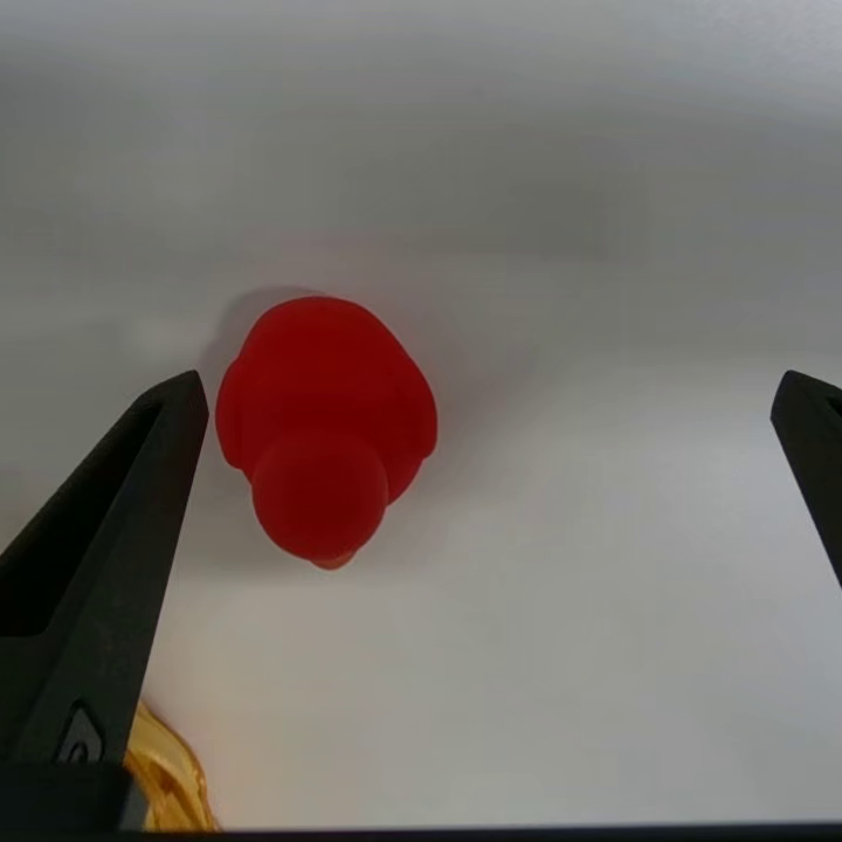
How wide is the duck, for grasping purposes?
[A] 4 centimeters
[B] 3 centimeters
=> [A]
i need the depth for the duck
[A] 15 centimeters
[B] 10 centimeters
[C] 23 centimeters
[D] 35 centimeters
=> [A]
